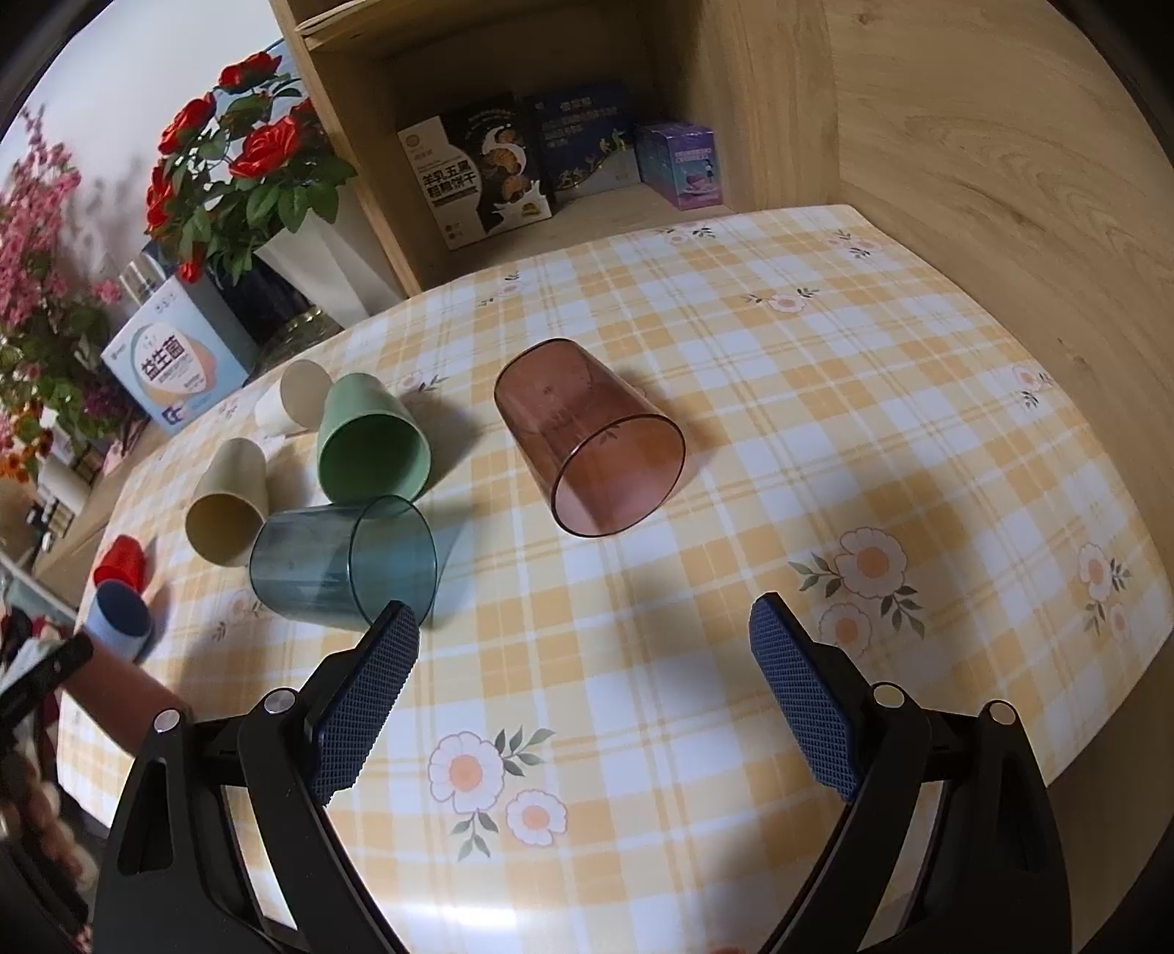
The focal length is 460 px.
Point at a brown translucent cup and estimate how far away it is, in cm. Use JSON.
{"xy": [605, 459], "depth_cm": 19.2}
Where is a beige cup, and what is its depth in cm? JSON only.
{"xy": [230, 525], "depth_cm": 28.5}
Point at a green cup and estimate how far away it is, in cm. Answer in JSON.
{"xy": [373, 452], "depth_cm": 28.8}
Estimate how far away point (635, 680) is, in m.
0.181
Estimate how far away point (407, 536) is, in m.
0.223
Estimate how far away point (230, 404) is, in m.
0.489
